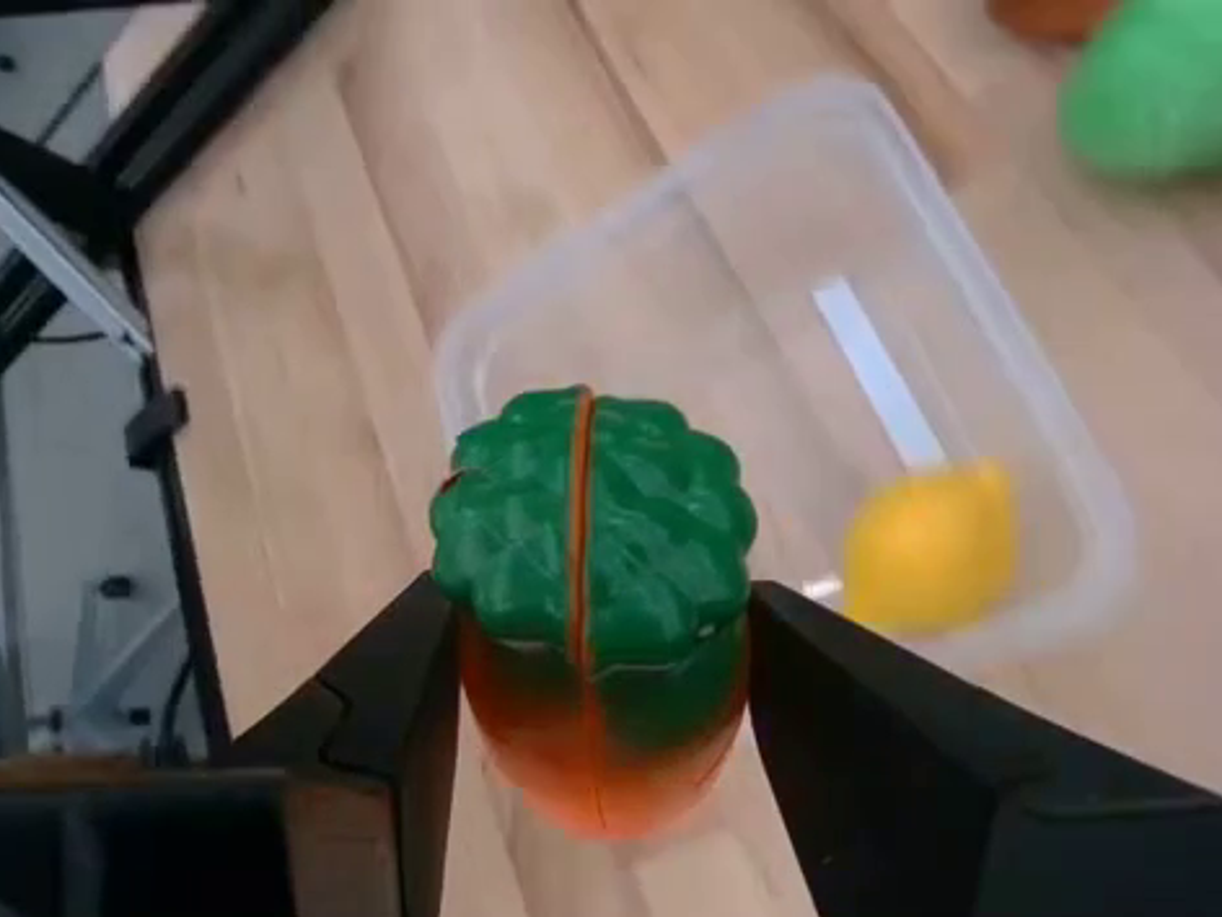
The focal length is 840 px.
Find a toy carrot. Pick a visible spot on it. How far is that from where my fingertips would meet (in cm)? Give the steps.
Where the fingertips would meet: at (599, 618), depth ≈ 10.9 cm
Toy carrot: at (594, 610), depth ≈ 8.6 cm
Forward = object depth - fingertip depth = 8.6 - 10.9 = -2.3 cm
Right of the fingertips ≈ -0.3 cm
Down from the fingertips ≈ -0.5 cm
Total distance = sqrt(forward^2 + right^2 + down^2) = sqrt((-2.3)^2 + (-0.3)^2 + (-0.5)^2) = 2.4 cm
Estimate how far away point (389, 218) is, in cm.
43.5
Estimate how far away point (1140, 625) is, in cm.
23.1
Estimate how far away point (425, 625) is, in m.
0.089
